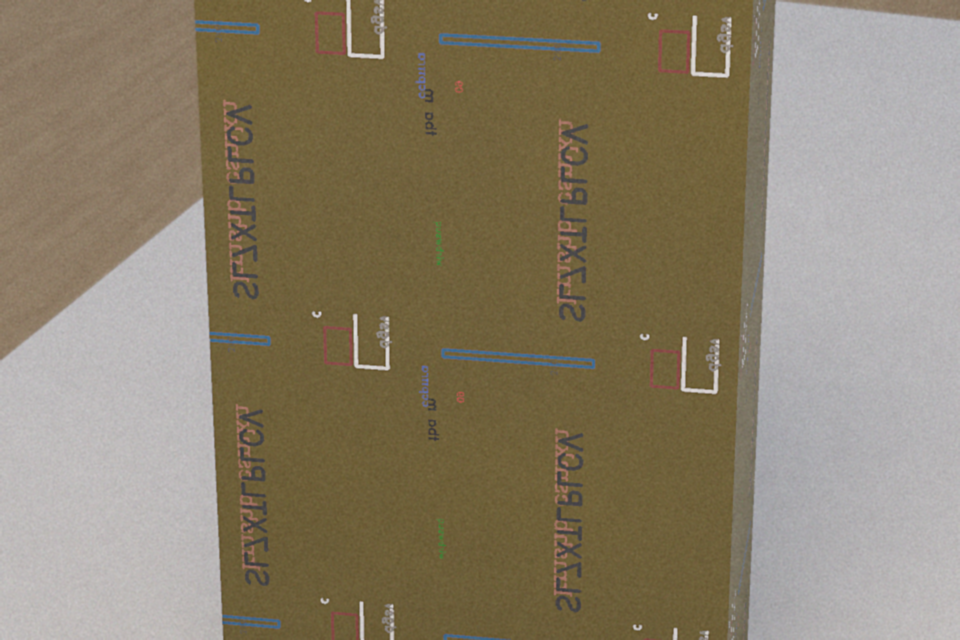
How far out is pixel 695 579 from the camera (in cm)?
51.3

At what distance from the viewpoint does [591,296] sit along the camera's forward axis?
494 millimetres

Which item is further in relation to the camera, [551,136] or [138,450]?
[138,450]

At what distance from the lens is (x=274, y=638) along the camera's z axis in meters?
0.534

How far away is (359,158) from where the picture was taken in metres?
0.490

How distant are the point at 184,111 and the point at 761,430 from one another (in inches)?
78.16

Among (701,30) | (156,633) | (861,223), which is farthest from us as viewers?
(861,223)

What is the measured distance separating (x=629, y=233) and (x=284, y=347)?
68mm

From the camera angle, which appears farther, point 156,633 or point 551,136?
point 156,633

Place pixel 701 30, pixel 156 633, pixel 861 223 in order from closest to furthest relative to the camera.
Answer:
pixel 701 30 → pixel 156 633 → pixel 861 223

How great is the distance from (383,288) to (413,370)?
1.7 cm

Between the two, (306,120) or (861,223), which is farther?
(861,223)

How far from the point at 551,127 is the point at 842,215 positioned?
342 mm

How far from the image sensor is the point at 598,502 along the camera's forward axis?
510 millimetres

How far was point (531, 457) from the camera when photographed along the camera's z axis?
1.669ft

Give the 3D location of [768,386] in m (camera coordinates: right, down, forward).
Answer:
(0.073, 0.017, 0.708)

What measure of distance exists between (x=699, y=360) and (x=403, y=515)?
0.064 metres

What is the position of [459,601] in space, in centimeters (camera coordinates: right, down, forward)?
(-0.4, 5.2, 52.4)

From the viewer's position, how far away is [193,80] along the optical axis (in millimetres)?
2707

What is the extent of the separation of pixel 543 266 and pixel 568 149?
2.3cm

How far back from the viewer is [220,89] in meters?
0.489

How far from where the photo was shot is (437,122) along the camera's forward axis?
485 millimetres

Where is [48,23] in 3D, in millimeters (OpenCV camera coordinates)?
(-439, -302, 2865)
